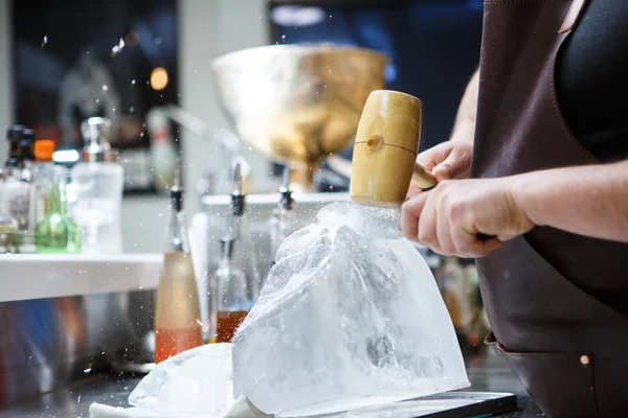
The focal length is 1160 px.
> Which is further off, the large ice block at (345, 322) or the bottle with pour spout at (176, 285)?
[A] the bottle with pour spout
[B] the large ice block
A
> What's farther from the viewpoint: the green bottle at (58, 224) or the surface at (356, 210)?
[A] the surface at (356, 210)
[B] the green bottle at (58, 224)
B
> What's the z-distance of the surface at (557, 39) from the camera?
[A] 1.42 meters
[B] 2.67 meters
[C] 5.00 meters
A
